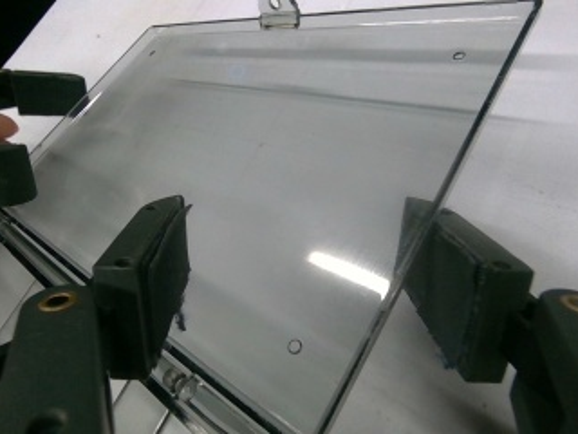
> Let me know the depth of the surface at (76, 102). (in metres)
0.199 m
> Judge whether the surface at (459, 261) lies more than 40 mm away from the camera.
yes
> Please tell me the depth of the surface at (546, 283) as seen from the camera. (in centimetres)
10.4 cm
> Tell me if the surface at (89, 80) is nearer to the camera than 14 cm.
no
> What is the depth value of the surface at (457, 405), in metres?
0.099 m
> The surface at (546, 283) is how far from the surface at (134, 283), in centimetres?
10.0 cm
